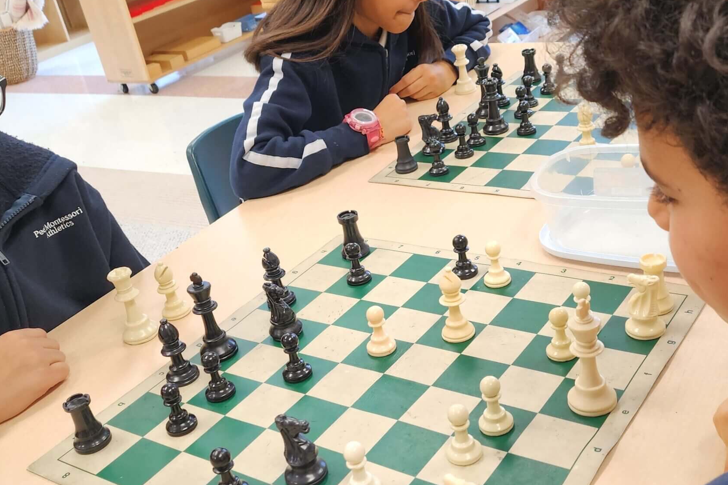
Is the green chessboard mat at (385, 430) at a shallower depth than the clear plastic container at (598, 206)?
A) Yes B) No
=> A
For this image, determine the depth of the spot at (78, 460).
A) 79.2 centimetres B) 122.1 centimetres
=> A
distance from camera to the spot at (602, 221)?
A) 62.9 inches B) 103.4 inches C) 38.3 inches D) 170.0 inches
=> C
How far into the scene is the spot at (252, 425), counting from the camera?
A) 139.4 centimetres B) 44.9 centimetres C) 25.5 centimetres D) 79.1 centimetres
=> D
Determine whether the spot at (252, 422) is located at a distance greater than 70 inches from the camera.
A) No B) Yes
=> A
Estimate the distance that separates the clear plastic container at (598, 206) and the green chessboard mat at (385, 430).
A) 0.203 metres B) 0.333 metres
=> B
